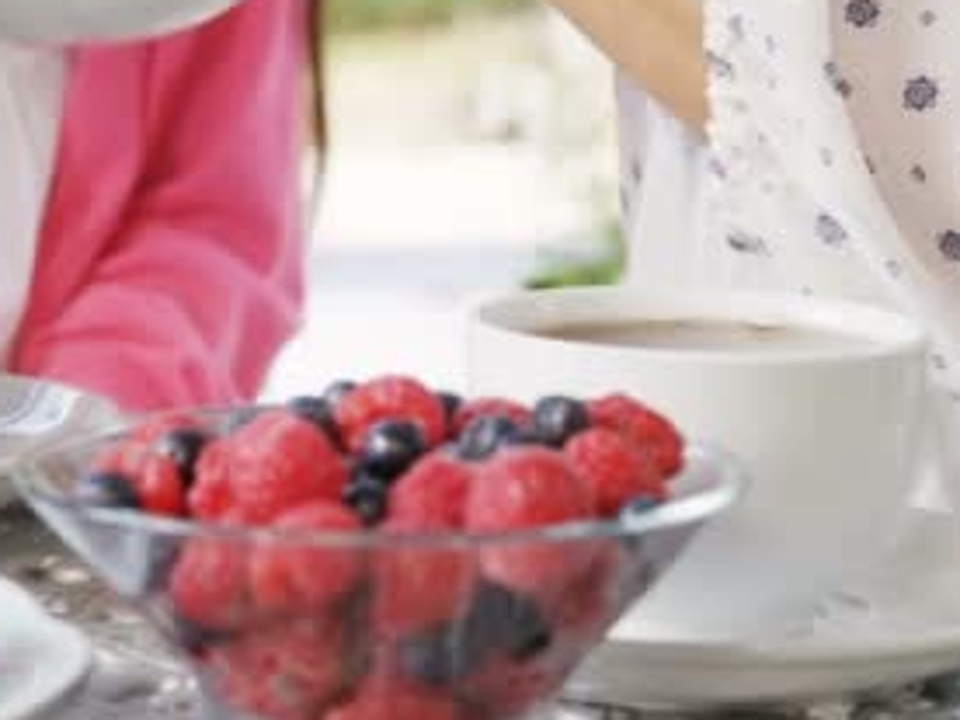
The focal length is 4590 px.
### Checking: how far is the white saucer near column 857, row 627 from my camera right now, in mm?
Approx. 977 millimeters.

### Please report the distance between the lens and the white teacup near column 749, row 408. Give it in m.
Approx. 0.936 meters.

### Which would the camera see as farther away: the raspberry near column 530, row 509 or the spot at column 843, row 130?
The spot at column 843, row 130.

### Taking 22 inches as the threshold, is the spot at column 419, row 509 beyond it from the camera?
Yes.

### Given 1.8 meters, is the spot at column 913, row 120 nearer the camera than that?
Yes.

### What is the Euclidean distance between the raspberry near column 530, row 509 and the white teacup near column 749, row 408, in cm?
Approx. 10.3 centimeters.

